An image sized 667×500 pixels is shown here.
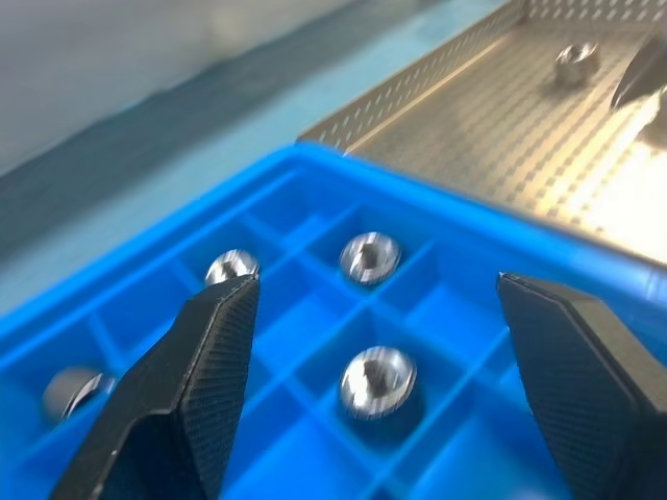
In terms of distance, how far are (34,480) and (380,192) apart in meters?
0.203

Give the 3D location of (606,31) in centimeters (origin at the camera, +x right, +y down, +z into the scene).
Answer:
(30.3, -24.8, 45.0)

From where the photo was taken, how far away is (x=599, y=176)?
28.3 cm

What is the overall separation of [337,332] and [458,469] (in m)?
0.074

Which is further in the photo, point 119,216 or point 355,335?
point 119,216

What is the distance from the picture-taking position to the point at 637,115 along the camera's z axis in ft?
1.067

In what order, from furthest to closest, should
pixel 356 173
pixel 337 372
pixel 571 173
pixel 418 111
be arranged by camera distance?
1. pixel 418 111
2. pixel 571 173
3. pixel 356 173
4. pixel 337 372

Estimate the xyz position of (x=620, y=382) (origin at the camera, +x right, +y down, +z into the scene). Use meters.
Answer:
(0.044, 0.020, 0.062)

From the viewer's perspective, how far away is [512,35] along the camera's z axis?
19.44 inches

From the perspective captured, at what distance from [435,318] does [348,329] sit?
0.050m

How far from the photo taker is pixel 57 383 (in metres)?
0.201

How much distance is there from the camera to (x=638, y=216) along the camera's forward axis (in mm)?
250

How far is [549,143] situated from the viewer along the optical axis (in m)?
0.323

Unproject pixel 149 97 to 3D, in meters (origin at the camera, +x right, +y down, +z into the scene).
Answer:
(-0.263, -0.221, 0.572)

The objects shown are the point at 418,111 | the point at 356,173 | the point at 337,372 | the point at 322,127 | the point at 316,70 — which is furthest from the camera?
the point at 316,70

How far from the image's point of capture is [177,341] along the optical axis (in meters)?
0.070

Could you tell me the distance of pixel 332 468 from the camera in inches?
6.51

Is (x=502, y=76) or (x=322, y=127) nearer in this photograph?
(x=322, y=127)

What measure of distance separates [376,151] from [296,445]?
0.268m

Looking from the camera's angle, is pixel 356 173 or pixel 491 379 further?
pixel 356 173

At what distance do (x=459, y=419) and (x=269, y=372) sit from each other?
0.083m

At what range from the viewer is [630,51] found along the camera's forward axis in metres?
0.404
